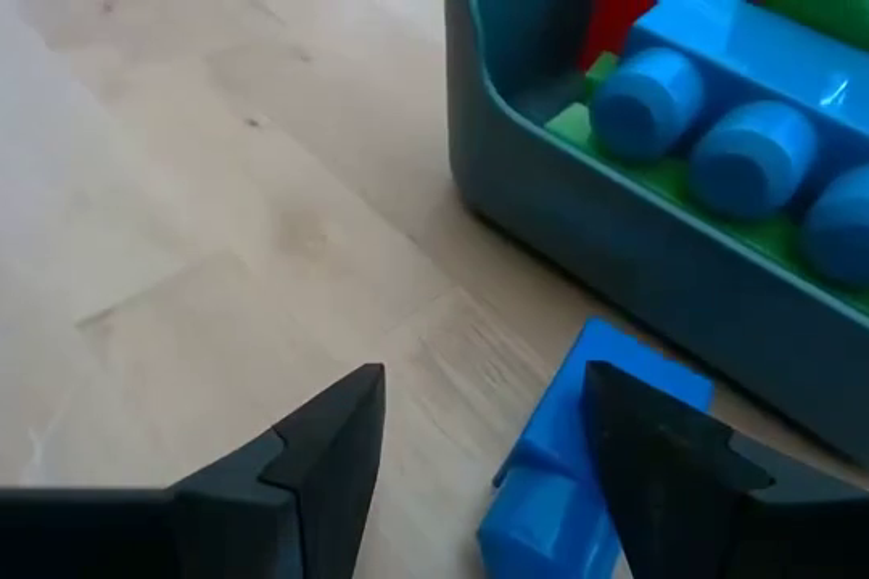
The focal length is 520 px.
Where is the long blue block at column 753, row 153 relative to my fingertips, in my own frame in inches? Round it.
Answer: right: 3 inches, up: 2 inches, forward: 1 inch
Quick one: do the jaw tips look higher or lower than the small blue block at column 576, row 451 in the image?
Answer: higher
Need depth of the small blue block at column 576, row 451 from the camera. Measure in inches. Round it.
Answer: 4 inches
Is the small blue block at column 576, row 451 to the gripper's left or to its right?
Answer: right
